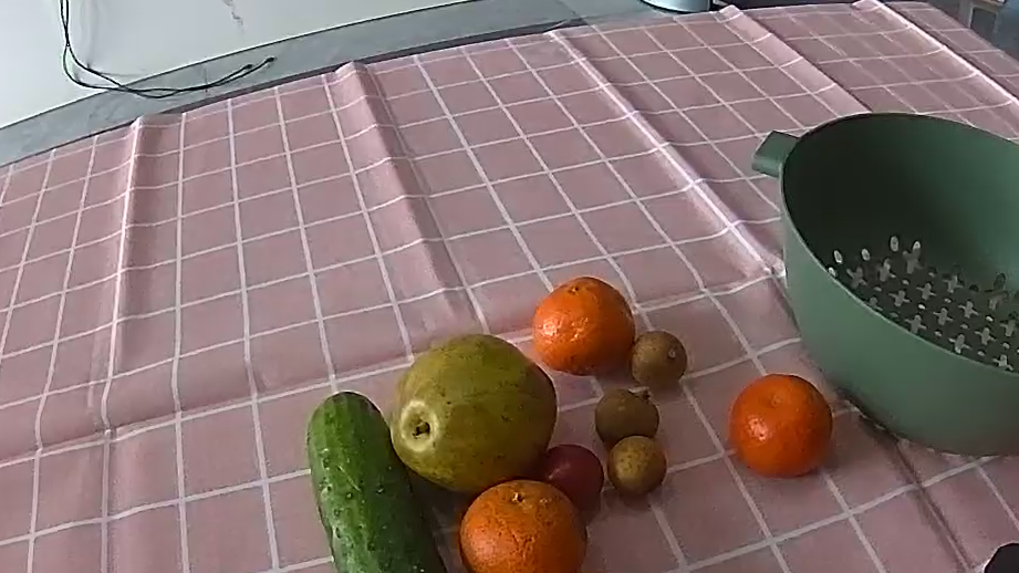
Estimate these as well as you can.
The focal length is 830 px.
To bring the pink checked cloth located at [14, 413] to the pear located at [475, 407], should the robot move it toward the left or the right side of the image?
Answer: right
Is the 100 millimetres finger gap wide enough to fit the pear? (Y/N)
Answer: Y
